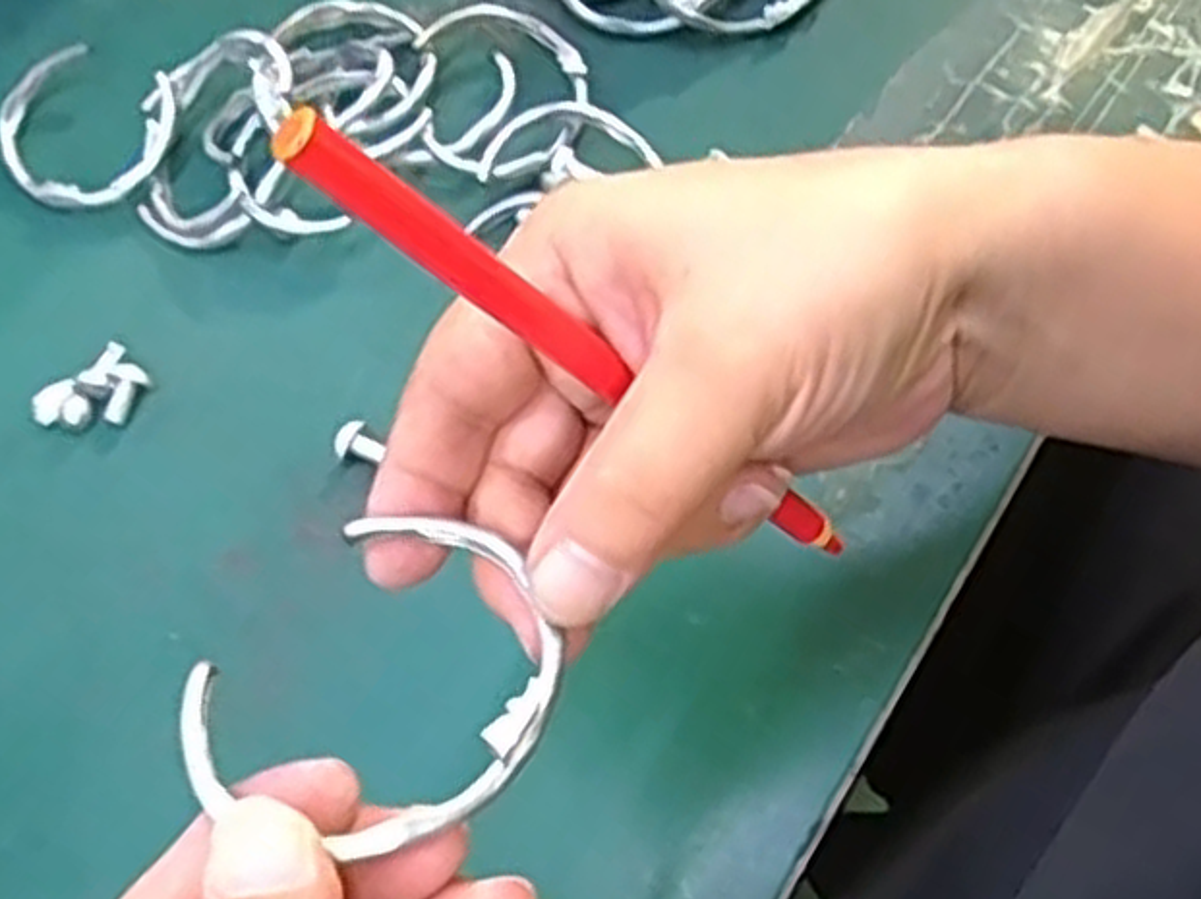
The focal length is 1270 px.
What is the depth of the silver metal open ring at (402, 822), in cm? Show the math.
Edge pixels: (182, 688), (561, 688)
Actual size across the view ≈ 6.5 cm
Apparent size = 561 - 182 = 379 px
Distance = focal length · actual size / apparent size = 1270 · 6.5 / 379 = 21.8 cm
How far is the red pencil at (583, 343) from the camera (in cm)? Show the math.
Edge pixels: (279, 122), (829, 553)
Actual size across the view ≈ 13.0 cm
Apparent size = √((829 - 279)² + (553 - 122)²) = 699 px
Distance = focal length · actual size / apparent size = 1270 · 13.0 / 699 = 23.6 cm
